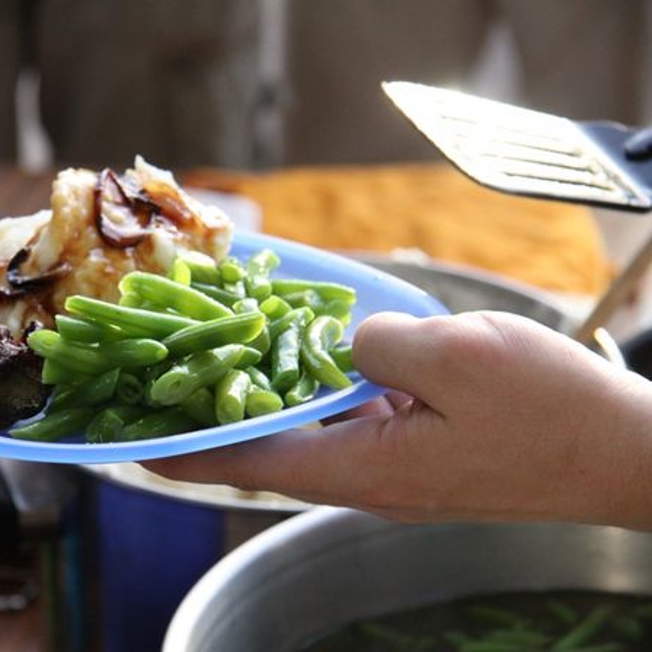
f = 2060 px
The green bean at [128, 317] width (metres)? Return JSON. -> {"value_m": 0.009}
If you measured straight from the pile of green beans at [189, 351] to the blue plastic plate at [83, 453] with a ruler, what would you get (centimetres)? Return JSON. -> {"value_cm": 7.2}
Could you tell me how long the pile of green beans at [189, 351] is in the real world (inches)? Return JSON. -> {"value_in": 5.3}
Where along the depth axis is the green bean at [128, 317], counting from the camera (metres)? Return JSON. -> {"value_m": 0.772}
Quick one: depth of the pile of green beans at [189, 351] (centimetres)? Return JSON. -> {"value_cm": 77.1}
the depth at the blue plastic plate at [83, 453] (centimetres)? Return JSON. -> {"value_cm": 72.1}
